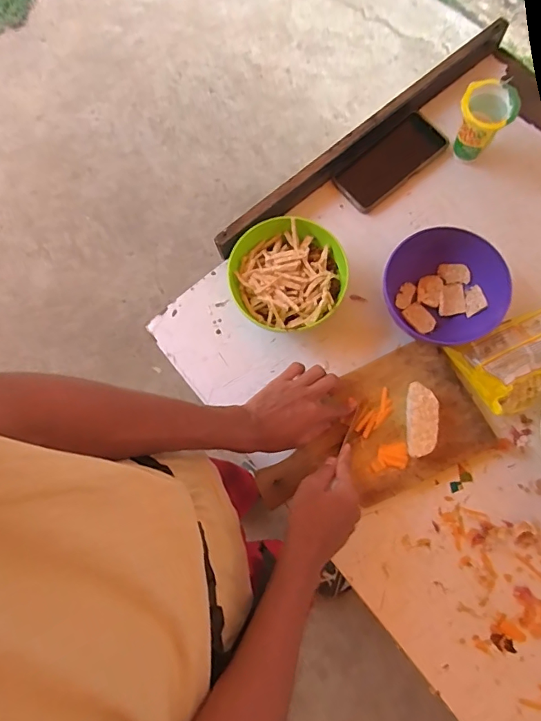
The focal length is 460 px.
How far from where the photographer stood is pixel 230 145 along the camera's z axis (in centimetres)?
157.2

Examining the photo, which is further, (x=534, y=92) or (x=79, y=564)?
(x=534, y=92)

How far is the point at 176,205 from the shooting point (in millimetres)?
1541

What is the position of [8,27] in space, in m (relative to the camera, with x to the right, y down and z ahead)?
(-0.965, -1.226, 1.709)

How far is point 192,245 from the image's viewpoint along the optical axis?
148.3 centimetres

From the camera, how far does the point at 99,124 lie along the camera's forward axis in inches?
64.64

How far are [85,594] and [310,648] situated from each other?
123.5 centimetres

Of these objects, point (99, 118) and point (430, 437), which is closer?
point (430, 437)

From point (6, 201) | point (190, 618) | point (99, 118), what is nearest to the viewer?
point (190, 618)

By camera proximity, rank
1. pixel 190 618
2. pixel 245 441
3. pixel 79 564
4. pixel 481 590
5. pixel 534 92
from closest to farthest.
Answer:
pixel 79 564
pixel 190 618
pixel 245 441
pixel 481 590
pixel 534 92

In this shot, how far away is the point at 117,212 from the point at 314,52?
915mm

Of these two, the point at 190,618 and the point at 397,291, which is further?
the point at 397,291

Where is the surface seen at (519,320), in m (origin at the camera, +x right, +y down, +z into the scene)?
(0.323, -0.052, 0.603)

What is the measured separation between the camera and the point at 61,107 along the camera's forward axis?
65.71 inches

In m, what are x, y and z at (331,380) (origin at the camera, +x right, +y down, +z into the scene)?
(0.075, 0.025, 0.570)

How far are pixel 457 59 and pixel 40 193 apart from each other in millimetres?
1381

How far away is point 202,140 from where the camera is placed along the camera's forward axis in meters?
1.57

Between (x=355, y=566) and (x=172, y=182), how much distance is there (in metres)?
1.39

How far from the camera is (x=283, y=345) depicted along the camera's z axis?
646mm

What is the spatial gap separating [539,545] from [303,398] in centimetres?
34.8

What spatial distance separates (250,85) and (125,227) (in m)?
0.69

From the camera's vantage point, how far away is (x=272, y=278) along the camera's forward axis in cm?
59.6

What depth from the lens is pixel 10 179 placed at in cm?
153.9
